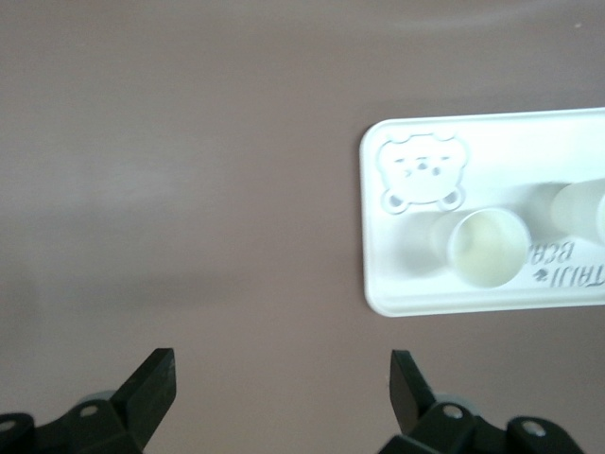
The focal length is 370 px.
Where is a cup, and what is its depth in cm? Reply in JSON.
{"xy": [484, 245], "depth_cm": 41.9}
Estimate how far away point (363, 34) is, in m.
0.394
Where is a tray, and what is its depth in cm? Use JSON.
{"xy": [509, 161], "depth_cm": 40.9}
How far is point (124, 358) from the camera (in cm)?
44.3
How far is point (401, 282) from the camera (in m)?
0.426
